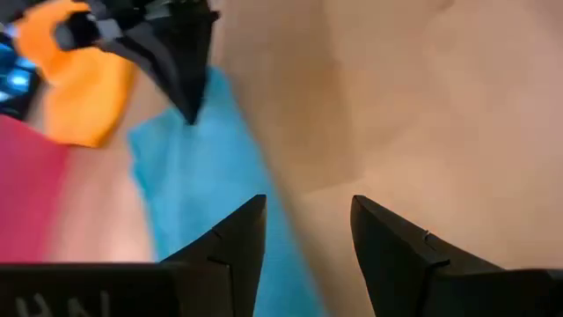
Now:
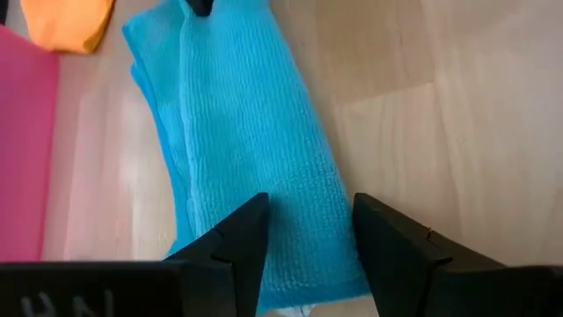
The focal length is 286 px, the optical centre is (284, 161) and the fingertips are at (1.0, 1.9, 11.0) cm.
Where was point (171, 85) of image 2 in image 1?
[162, 176]
